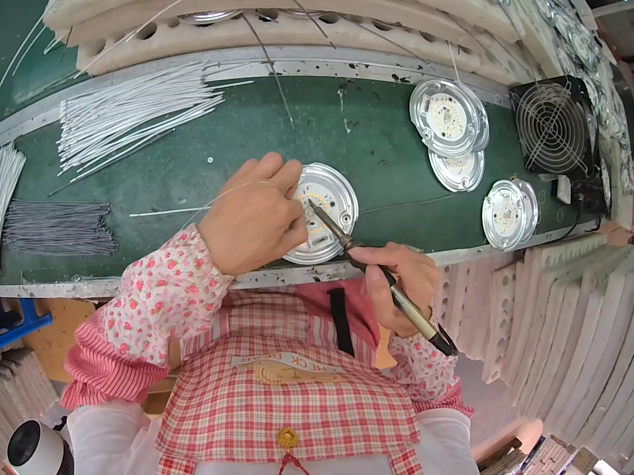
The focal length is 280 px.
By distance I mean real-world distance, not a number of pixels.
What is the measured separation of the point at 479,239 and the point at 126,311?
0.449 metres

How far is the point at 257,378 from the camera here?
0.226 m

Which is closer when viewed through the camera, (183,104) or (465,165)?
(183,104)

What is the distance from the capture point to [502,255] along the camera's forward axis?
2.161 ft

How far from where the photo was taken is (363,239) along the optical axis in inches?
12.32

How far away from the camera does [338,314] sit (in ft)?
1.423

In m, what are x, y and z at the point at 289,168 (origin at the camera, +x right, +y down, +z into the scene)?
(-0.025, -0.064, 0.248)

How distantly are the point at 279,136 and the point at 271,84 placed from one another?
0.063m

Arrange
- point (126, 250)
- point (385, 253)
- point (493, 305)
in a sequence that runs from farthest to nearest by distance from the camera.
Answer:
point (493, 305) > point (126, 250) > point (385, 253)

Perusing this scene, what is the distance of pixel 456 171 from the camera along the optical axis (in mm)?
331

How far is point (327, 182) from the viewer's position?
0.293 metres

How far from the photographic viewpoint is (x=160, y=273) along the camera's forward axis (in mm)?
186

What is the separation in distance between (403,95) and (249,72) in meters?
0.189

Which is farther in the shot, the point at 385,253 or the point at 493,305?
the point at 493,305

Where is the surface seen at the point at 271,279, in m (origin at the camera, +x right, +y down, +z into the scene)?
(-0.049, 0.047, 0.297)

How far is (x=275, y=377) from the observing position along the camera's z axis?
0.238 metres

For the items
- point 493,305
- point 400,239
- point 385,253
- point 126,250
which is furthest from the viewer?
point 493,305

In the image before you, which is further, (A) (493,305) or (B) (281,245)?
(A) (493,305)

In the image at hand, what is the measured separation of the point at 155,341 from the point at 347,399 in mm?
184

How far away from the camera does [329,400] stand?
0.698 feet

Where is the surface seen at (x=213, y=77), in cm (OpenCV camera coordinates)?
(-10.9, -17.5, 24.7)

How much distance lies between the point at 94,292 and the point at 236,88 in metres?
0.293

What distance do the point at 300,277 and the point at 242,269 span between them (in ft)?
0.289
